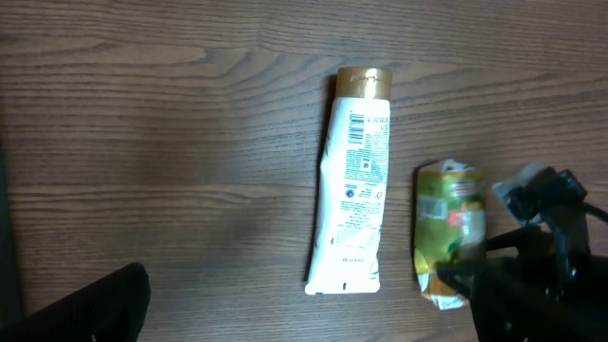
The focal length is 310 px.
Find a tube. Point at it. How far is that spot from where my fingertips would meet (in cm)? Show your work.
Where the fingertips would meet: at (302, 281), depth ≈ 9.5 cm
Tube: at (343, 274), depth ≈ 28.7 cm
Forward = object depth − fingertip depth = 28.7 − 9.5 = 19.2 cm
Right of the fingertips ≈ 3.7 cm
Down from the fingertips ≈ 6.1 cm
Straight-line distance = √(forward² + right² + down²) = √(19.2² + 3.7² + 6.1²) = 20.5 cm
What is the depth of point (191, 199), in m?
0.280
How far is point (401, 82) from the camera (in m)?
0.303
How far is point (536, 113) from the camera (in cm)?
33.0
